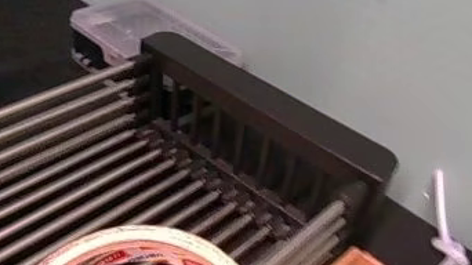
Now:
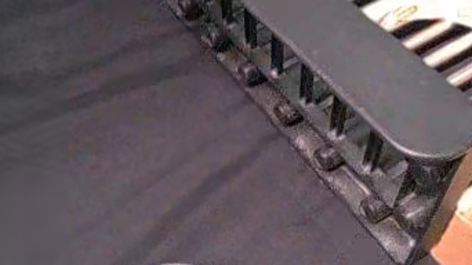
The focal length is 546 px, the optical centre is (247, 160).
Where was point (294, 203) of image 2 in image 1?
out of view
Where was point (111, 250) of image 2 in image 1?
out of view
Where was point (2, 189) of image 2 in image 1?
out of view
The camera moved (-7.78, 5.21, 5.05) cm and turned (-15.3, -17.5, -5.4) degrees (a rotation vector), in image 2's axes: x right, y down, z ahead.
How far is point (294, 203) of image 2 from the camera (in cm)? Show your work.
In image 1: out of view, so can't triangulate
Estimated depth ≈ 24.5 cm
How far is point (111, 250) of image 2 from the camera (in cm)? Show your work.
In image 1: out of view, so can't triangulate
Estimated depth ≈ 23.6 cm
